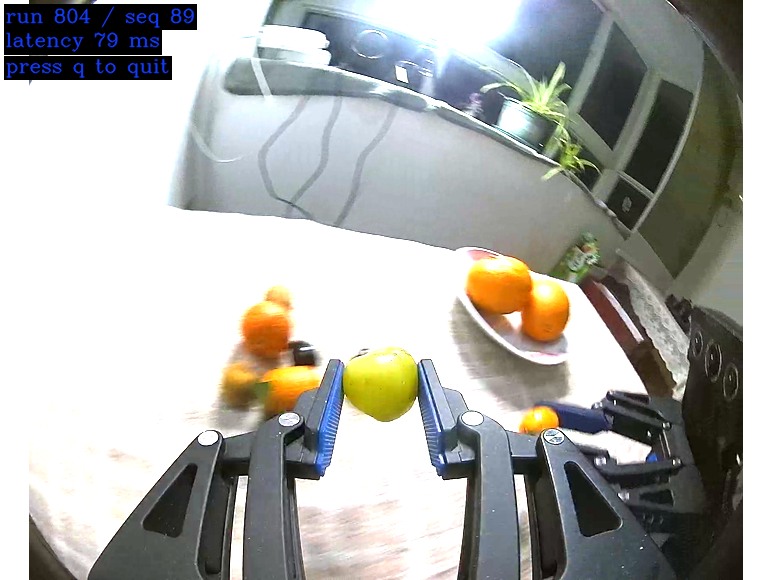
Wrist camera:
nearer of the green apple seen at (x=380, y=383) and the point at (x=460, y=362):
the green apple seen at (x=380, y=383)
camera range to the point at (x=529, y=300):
26.0 cm
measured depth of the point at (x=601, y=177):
145.2 cm
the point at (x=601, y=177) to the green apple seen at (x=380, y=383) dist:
236.9 cm
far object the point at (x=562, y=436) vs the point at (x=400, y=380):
the point at (x=400, y=380)
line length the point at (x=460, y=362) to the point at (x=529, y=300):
10.4 cm
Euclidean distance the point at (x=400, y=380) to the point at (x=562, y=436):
6.5 cm
